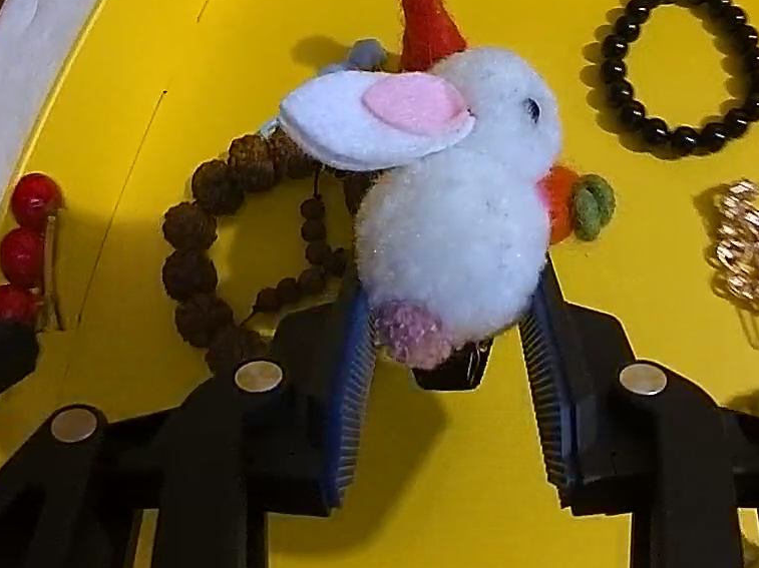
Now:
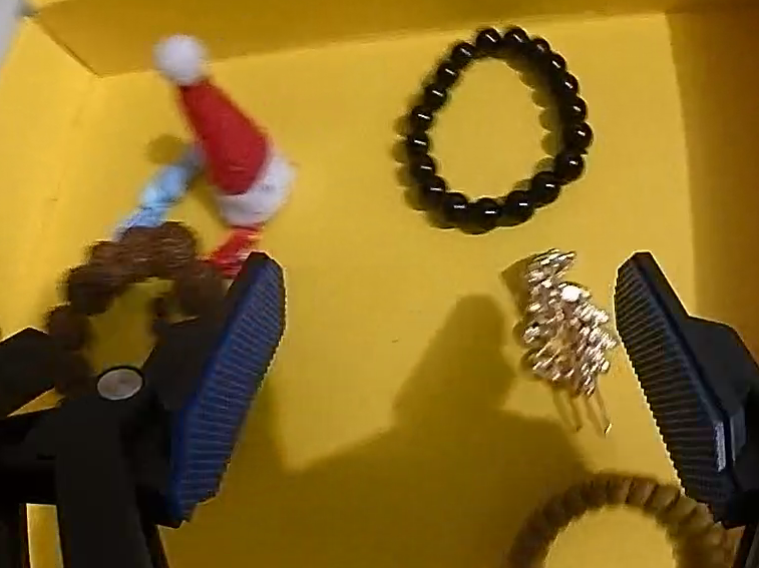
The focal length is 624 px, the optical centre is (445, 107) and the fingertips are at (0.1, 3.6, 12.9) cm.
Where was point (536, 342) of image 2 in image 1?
[727, 262]
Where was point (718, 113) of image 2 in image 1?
out of view
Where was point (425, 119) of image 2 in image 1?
[620, 48]
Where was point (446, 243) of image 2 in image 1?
[640, 165]
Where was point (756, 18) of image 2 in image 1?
out of view
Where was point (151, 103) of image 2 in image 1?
[293, 3]
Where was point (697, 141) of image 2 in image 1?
out of view
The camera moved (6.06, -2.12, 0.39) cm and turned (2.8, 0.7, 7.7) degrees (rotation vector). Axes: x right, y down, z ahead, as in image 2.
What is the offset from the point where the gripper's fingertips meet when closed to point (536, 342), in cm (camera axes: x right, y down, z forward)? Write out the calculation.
Match in image 1: (727, 262)
Lens distortion: too large to triangulate
Depth: about 15.9 cm
Right of the camera: about 2.4 cm
Down from the camera: about 6.4 cm
From the fingertips = (right, down, depth) - fingertips = (2.4, 6.4, 15.9) - (0.1, 3.6, 12.9) = (2.3, 2.8, 3.0) cm
Would the fingertips close on that exact spot? no
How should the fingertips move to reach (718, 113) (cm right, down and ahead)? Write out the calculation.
Match in image 1: out of view, so can't triangulate
Depth: about 18.1 cm
Right of the camera: about 8.5 cm
Down from the camera: about 0.2 cm
From the fingertips = (right, down, depth) - fingertips = (8.5, 0.2, 18.1) - (0.1, 3.6, 12.9) = (8.4, -3.4, 5.2) cm
Would the fingertips close on that exact spot? no
